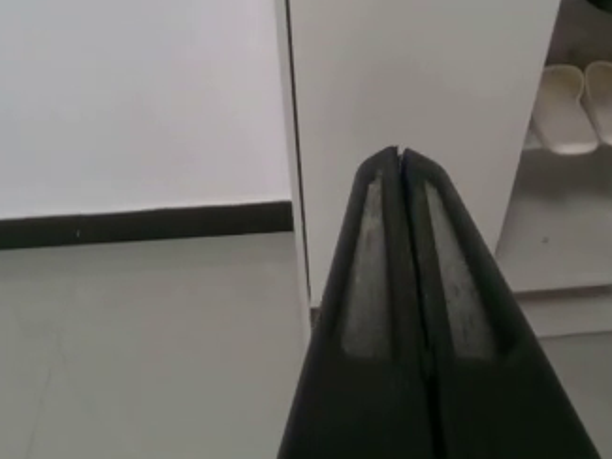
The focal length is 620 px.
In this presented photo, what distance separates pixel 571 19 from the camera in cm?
72.6

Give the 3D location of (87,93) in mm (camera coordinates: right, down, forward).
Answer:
(-274, -173, 790)

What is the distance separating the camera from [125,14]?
2.340 ft

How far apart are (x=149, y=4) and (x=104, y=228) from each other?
375mm

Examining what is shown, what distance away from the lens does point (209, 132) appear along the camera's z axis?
841 millimetres

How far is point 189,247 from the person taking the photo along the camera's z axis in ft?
3.141

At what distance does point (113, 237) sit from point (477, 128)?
24.37 inches

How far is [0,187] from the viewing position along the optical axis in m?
0.899

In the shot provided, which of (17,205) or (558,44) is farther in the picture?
(17,205)

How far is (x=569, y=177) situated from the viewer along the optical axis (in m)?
0.857

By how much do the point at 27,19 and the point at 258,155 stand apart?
0.327 meters

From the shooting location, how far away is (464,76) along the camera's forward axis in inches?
19.91

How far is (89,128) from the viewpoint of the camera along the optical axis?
829mm

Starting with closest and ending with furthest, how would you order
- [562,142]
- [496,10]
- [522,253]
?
[496,10] < [562,142] < [522,253]

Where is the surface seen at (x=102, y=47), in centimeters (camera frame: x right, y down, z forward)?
(-24.2, -21.8, 74.5)

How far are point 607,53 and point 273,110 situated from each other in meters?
0.434

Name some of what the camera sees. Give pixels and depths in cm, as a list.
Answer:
- closed door (411,19): 46.2 cm

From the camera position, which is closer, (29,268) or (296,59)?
(296,59)
